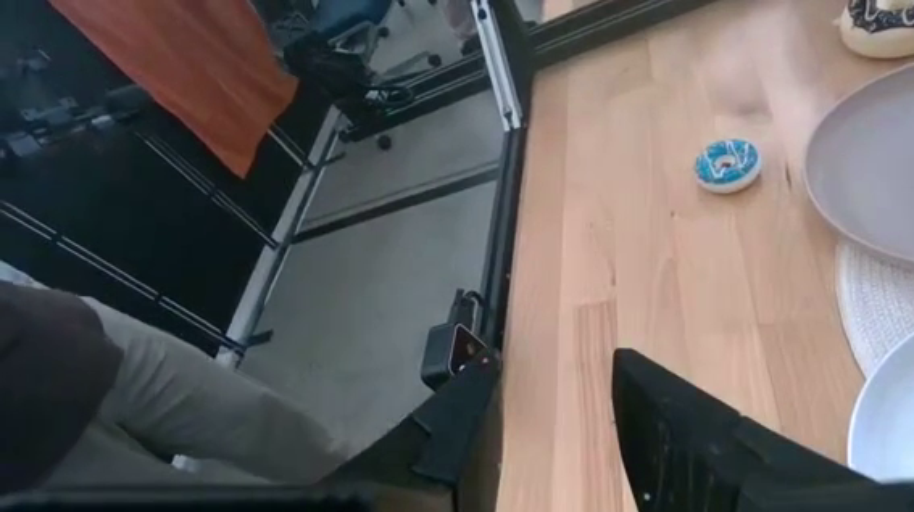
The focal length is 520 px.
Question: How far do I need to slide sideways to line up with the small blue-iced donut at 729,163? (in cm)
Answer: Right by 15.8 centimeters

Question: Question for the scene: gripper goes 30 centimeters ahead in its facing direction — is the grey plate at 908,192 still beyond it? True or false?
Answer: False

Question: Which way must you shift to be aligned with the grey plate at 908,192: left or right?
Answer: Right

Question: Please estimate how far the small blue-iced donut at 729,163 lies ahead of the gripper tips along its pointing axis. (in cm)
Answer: 32.2 centimeters

